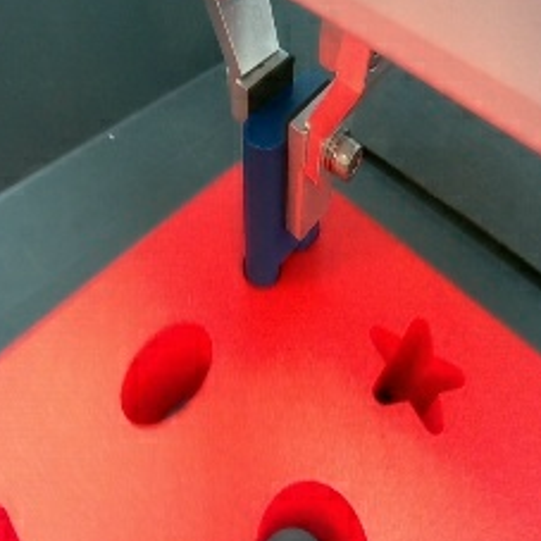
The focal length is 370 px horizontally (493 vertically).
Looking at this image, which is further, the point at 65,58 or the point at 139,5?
the point at 139,5

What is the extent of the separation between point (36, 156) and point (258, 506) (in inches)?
9.75

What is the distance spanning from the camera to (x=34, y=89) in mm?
247

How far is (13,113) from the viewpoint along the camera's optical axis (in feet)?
0.795

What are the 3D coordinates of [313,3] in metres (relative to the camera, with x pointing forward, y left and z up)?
(0.081, -0.009, 0.044)

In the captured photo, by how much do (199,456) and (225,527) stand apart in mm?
19

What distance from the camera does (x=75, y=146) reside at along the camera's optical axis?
27.9 cm

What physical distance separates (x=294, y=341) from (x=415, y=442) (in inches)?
2.01

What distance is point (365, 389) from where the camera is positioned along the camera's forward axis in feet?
0.457

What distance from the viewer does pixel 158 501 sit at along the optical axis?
0.380 feet

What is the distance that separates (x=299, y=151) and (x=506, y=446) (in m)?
0.107

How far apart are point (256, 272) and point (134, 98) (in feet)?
0.690

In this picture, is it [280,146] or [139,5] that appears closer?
[280,146]

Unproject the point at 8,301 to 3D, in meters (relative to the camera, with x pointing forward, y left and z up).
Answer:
(0.207, 0.149, -0.013)

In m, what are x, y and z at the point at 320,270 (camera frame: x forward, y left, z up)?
(0.167, -0.022, 0.000)

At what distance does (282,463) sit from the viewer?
12.4cm

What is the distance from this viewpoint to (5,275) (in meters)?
0.216

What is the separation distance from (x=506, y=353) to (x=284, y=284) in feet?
0.304

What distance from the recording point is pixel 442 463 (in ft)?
0.417

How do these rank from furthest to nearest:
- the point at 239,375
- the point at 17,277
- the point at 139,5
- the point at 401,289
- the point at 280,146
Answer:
the point at 139,5
the point at 17,277
the point at 401,289
the point at 239,375
the point at 280,146

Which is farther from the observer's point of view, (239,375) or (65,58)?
(65,58)

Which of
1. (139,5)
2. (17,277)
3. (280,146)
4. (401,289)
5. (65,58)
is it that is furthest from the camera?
(139,5)

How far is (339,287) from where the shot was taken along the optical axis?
163 millimetres
